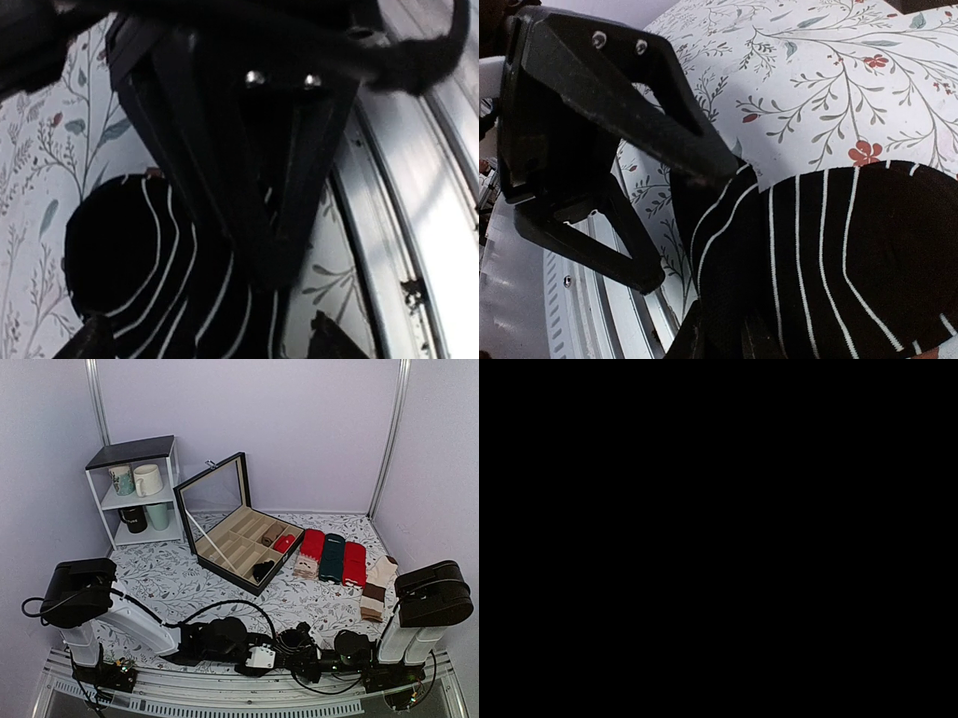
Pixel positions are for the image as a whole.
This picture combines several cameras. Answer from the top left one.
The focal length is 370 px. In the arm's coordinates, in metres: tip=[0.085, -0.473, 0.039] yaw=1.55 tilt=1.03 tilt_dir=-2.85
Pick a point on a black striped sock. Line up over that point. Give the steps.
Black striped sock: at (137, 269)
Spot straight below the gripper: (227, 337)
Error right in the picture ≈ -0.049 m
Error up in the picture ≈ 0.028 m
Picture right, in the arm's axes = (cos(yaw), sin(yaw)) = (cos(1.55), sin(1.55)) = (0.021, 1.000)
Picture up, in the arm's axes = (-sin(yaw), cos(yaw)) = (-1.000, 0.021)
Move = error right · picture right + error up · picture up = -0.049 · (0.021, 1.000) + 0.028 · (-1.000, 0.021) = (-0.029, -0.048) m
Target = tip + move = (0.085, -0.473) + (-0.029, -0.048) = (0.056, -0.521) m
Length of the move = √((-0.029)² + (-0.048)²) = 0.056 m
Lined up to begin with (within 0.02 m)? 0.056 ≥ 0.02, so no
